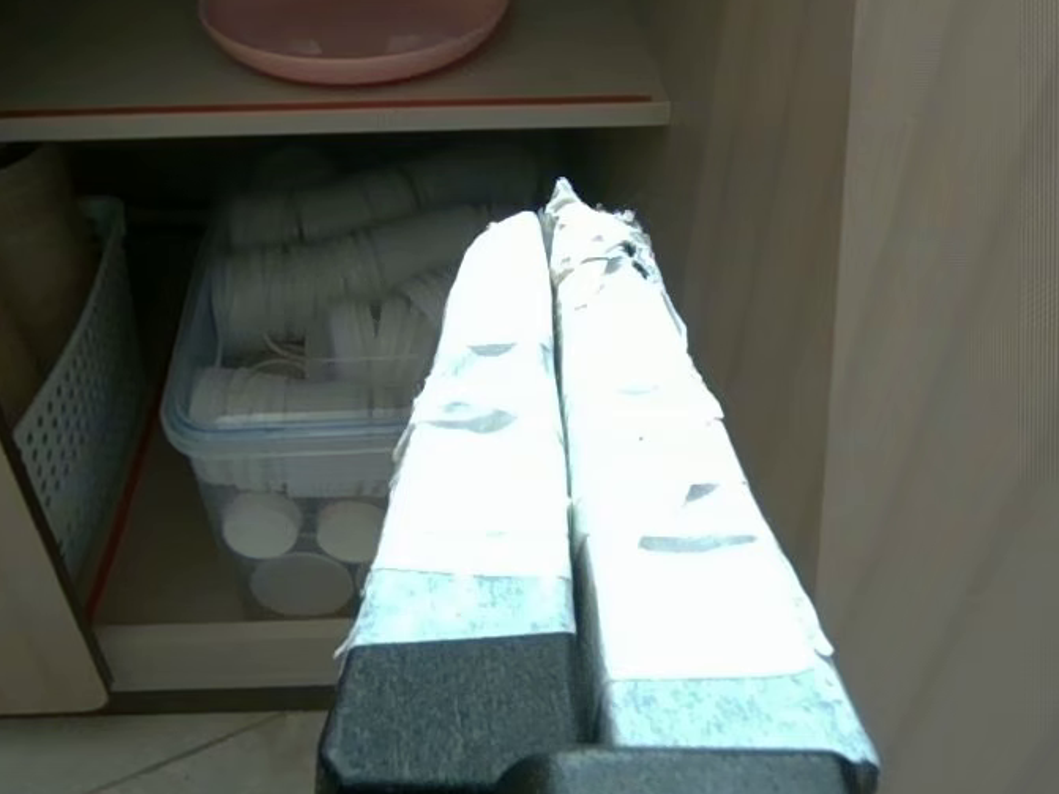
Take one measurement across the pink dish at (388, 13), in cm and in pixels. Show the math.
Real size ≈ 19.5 cm
Endpoints: (199, 13), (504, 13)
Size in pixels = 504 − 199 = 305 px
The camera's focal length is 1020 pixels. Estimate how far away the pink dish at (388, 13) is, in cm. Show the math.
Depth = focal length × real size / size in pixels = 1020 × 19.5 / 305 = 65.2 cm
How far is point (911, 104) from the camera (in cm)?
32.2
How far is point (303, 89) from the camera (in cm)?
61.5
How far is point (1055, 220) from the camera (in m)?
0.261
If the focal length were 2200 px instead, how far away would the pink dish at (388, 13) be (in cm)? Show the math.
Depth = focal length × real size / size in pixels = 2200 × 19.5 / 305 = 140.7 cm
